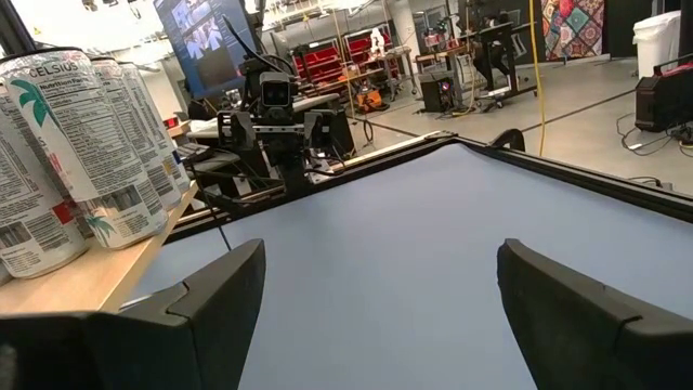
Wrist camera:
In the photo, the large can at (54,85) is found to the left of the gripper.
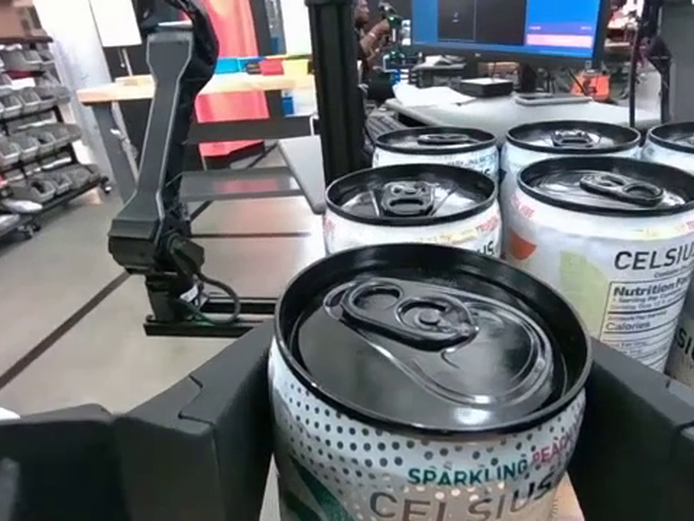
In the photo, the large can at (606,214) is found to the right of the gripper.
